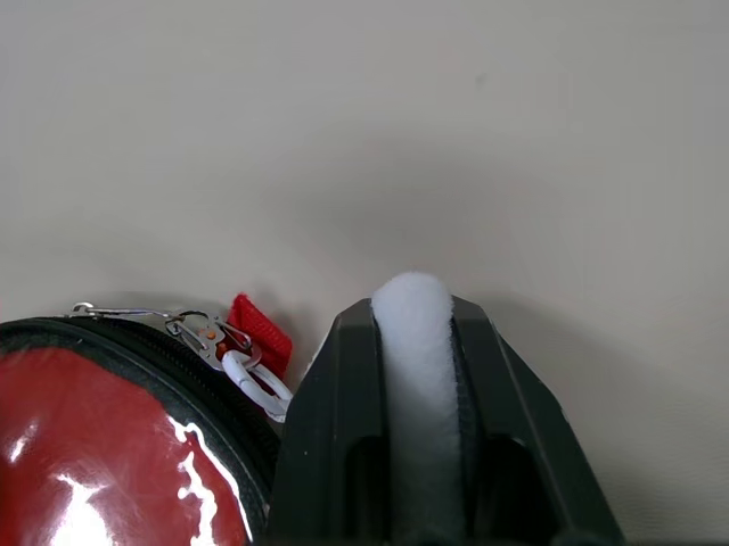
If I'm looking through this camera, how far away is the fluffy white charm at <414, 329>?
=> 74 mm
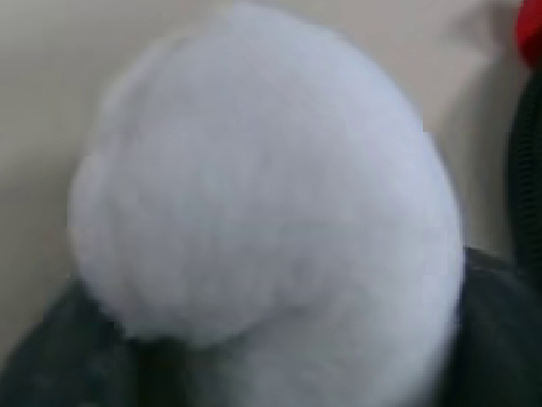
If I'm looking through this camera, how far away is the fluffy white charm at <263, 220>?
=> 65 mm
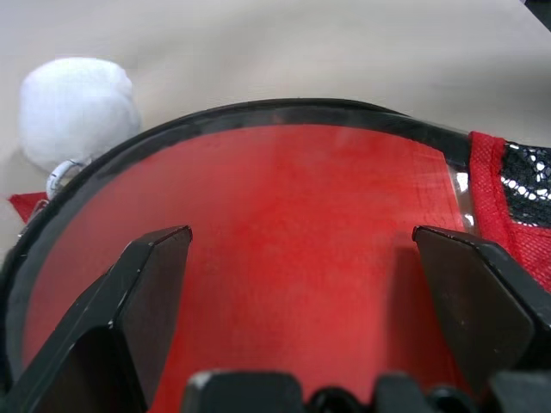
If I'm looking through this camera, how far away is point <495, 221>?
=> 110 mm
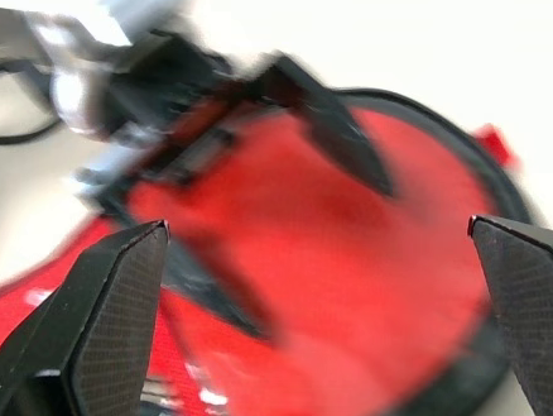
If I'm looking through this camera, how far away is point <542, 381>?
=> 81 mm
